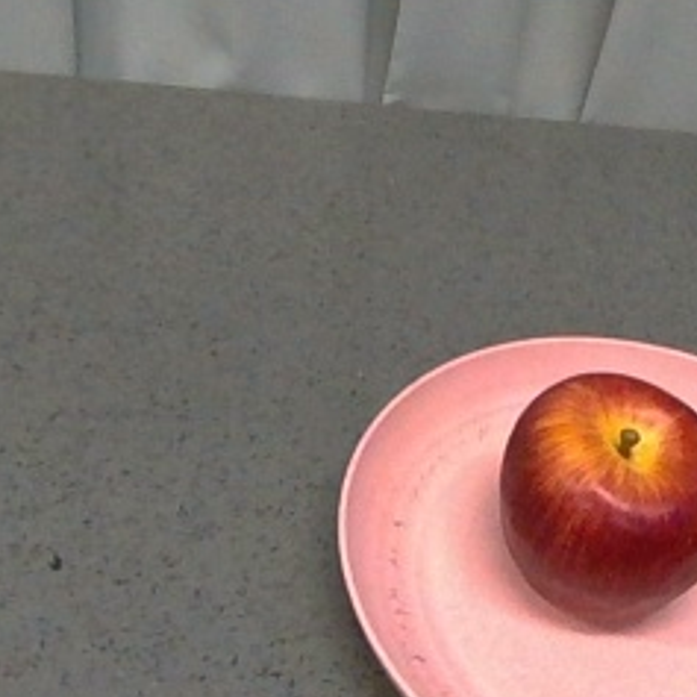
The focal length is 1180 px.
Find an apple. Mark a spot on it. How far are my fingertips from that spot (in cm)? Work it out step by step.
Where the fingertips would meet: pixel (411, 428), depth ≈ 10.2 cm
Apple: pixel (619, 474), depth ≈ 39.0 cm
Ahead = object depth − fingertip depth = 39.0 − 10.2 = 28.8 cm
Right of the fingertips ≈ 9.8 cm
Down from the fingertips ≈ 6.8 cm
Straight-line distance = √(ahead² + right² + down²) = √(28.8² + 9.8² + 6.8²) = 31.2 cm
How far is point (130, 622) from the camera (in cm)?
41.5
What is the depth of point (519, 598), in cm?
42.3
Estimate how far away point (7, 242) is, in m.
0.605
